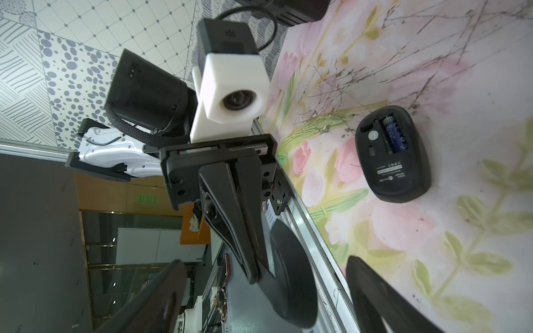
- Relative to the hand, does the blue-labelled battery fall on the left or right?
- right
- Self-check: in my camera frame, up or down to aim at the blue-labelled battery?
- up
